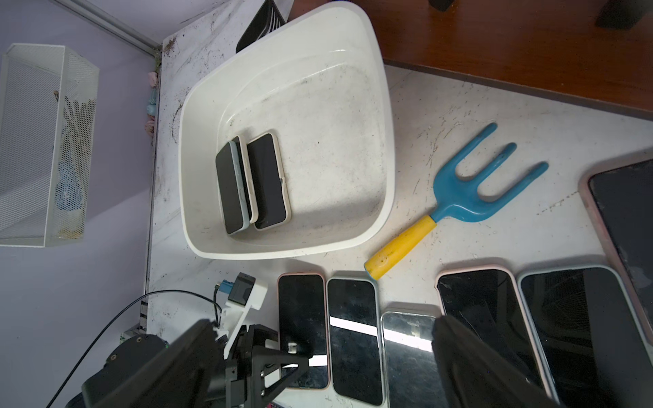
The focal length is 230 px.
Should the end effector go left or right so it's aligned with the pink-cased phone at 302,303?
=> left
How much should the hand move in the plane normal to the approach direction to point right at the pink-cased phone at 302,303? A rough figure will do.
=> left: 3 cm, down: 20 cm
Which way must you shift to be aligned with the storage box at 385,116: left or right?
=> right
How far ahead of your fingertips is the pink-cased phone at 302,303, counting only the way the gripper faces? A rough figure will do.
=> 19 cm
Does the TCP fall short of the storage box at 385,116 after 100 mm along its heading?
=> yes
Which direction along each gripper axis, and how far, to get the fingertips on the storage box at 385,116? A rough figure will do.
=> right: 6 cm, up: 5 cm, forward: 19 cm
